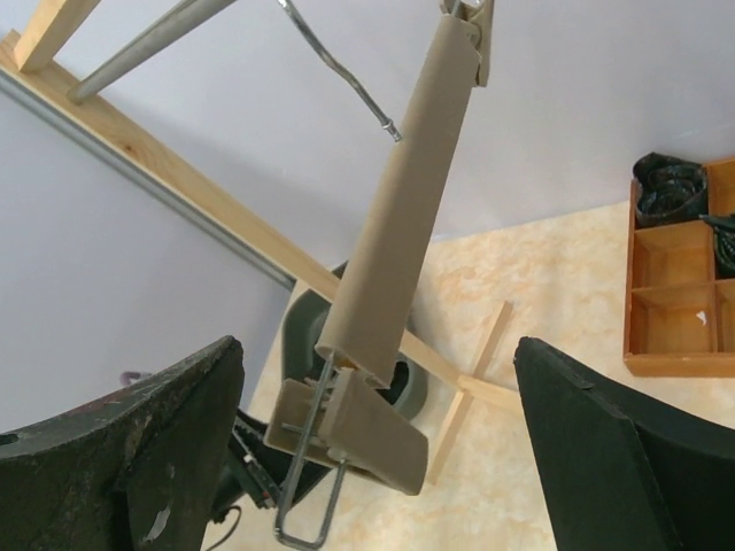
<question>How far left/right must the TCP travel to sit in line with the metal rail at (139, 45) in m?</question>
<answer>0.117 metres to the left, roughly.</answer>
<question>How far away along the pointing direction is the metal rail at (139, 45) from the gripper fingertips in m?</question>
<answer>0.154 metres or so.</answer>
